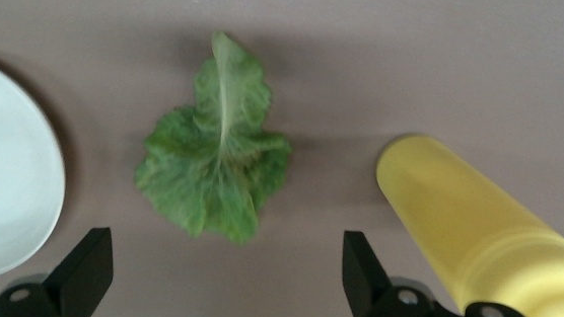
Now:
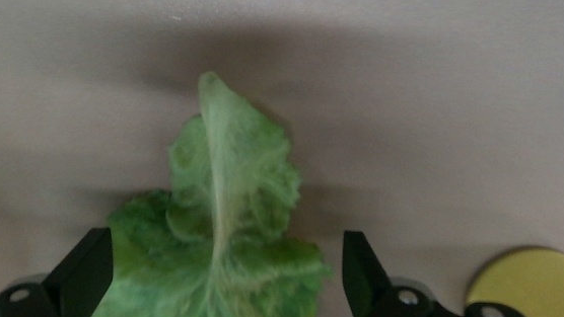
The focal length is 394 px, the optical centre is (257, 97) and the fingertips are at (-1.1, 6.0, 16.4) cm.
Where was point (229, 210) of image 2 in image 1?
[229, 109]
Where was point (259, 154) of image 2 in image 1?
[245, 76]
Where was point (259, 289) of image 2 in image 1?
[249, 164]
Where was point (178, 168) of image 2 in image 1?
[199, 89]
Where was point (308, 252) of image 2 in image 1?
[276, 135]
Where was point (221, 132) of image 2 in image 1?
[224, 62]
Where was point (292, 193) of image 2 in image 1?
[266, 101]
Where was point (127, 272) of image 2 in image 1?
[170, 151]
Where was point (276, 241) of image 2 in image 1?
[257, 130]
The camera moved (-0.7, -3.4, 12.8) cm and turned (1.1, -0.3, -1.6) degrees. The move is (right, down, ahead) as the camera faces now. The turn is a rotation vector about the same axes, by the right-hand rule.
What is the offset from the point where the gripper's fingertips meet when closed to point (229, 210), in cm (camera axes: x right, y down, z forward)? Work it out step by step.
Same point in image 1: (229, 109)
Lens distortion: small
Without the rotation = (229, 109) rotated by (-1.1, 0.3, 1.6) degrees = (231, 116)
Parallax in y = 116 - 210 = -94 px
Pixels from centre = 116 - 97 = 19 px
Depth = (focal length * move down - pixels from centre * move ahead) / parallax = (394 * (-3.4) - 19 * 12.8) / (-94) = (-1339.6 - 243.2) / (-94) = -1582.8 / (-94) = 16.8 cm
Right of the camera = (x - centre x) * depth / focal length = (229 - 257) * 16.8 / 394 = -1.2 cm
Down from the camera = (y - centre y) * depth / focal length = (210 - 97) * 16.8 / 394 = 4.8 cm
From the fingertips = (right, down, depth) - fingertips = (-1.2, 4.8, 16.8) - (-1.1, 6.0, 16.4) = (-0.1, -1.2, 0.4) cm
If I closed now, would that point be between the fingertips? maybe
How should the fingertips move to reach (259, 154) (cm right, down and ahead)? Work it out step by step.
Same point in image 1: (245, 76)
Lens distortion: small
Without the rotation = (245, 76) rotated by (-1.1, 0.3, 1.6) degrees = (248, 83)
Parallax in y = 83 - 154 = -71 px
Pixels from centre = 83 - 97 = -14 px
Depth = (focal length * move down - pixels from centre * move ahead) / parallax = (394 * (-3.4) - (-14) * 12.8) / (-71) = (-1339.6 - (-179.2)) / (-71) = -1160.4 / (-71) = 16.3 cm
Right of the camera = (x - centre x) * depth / focal length = (259 - 257) * 16.3 / 394 = 0.1 cm
Down from the camera = (y - centre y) * depth / focal length = (154 - 97) * 16.3 / 394 = 2.4 cm
From the fingertips = (right, down, depth) - fingertips = (0.1, 2.4, 16.3) - (-1.1, 6.0, 16.4) = (1.2, -3.6, -0.1) cm
If I closed now, would that point be between the fingertips? no
